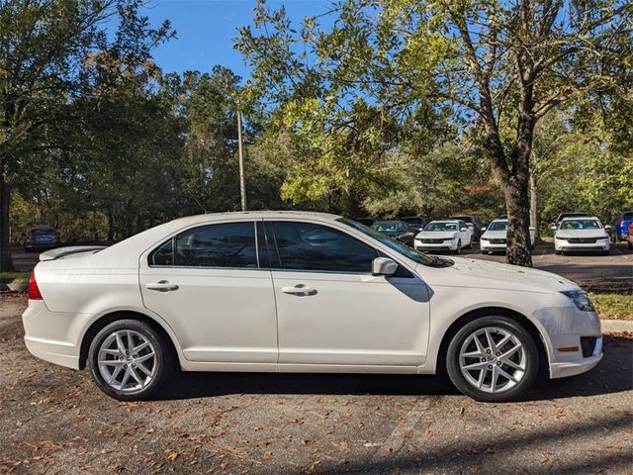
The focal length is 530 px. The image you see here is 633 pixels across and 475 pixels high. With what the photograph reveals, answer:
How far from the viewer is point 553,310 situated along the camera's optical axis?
166 inches

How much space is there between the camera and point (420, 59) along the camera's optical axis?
21.0 ft

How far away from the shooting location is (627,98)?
7.83m

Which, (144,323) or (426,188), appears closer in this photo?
(144,323)

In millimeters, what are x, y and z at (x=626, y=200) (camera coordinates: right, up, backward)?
(16440, 1967, -28047)

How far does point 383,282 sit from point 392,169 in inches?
953

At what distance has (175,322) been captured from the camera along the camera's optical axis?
445 cm

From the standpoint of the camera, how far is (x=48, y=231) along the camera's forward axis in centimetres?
2864

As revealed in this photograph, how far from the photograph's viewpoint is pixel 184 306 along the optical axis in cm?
443

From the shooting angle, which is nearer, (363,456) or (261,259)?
(363,456)

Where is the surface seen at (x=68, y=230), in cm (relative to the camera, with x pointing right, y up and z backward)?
(-1759, 53, -3756)

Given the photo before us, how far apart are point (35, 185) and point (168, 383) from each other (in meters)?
10.9

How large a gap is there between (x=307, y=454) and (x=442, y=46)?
4.80 metres

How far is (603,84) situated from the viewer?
7.36 metres

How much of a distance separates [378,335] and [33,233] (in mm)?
28400

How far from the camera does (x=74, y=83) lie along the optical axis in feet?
41.1

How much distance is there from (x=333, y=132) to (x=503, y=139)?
15.9 feet

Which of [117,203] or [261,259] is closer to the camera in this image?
[261,259]

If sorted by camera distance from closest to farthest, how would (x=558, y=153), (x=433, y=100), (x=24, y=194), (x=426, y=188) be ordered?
(x=433, y=100) → (x=24, y=194) → (x=558, y=153) → (x=426, y=188)

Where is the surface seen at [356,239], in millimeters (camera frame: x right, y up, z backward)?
(341, -21, -4504)

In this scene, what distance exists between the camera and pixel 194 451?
3557mm

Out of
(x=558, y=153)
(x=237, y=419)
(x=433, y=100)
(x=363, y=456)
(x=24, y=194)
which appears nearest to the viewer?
(x=363, y=456)

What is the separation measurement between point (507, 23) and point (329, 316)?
492cm
